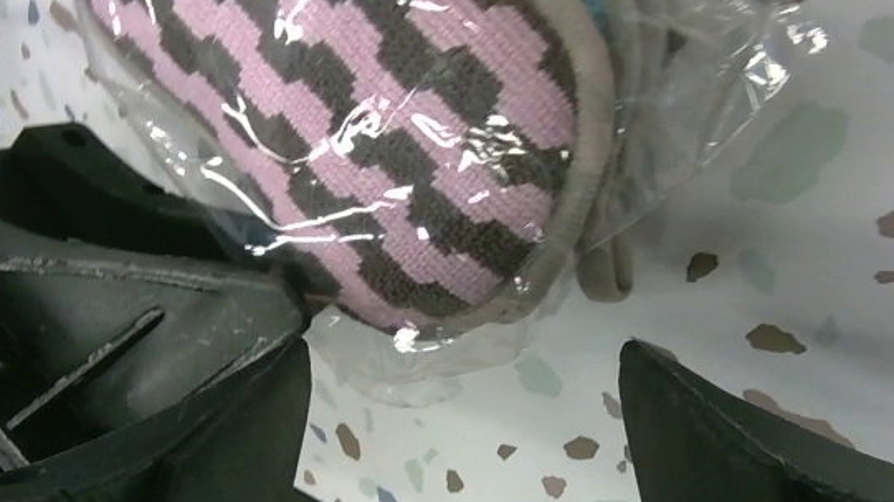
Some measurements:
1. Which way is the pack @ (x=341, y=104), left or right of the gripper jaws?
left
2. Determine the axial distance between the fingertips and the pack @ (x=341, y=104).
2.4 cm
